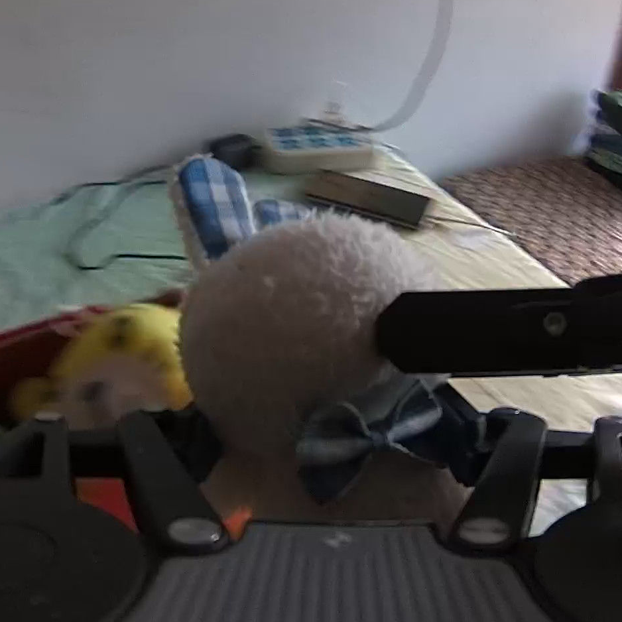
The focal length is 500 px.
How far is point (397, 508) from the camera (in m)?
0.112
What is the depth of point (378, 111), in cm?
83.4
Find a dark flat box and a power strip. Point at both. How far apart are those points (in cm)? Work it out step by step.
Dark flat box: at (370, 198), depth ≈ 62.4 cm
Power strip: at (320, 148), depth ≈ 67.8 cm
Gap in the image plane ≈ 10.2 cm
Depth gap = 67.8 − 62.4 = 5.4 cm
Straight-line distance = √(gap in the image plane² + depth gap²) = √(10.2² + 5.4²) = 11.5 cm
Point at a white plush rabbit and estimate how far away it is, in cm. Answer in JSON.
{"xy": [300, 317], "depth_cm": 10.9}
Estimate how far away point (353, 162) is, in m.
0.691
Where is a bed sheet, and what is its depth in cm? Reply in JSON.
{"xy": [15, 251], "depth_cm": 49.0}
